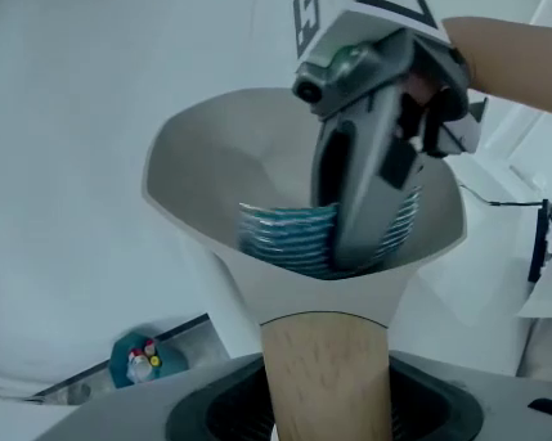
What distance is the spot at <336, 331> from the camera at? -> 7.2 centimetres
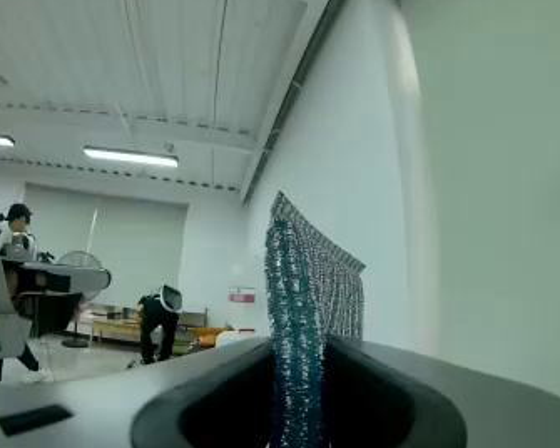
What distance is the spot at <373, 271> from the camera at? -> 71.5 centimetres
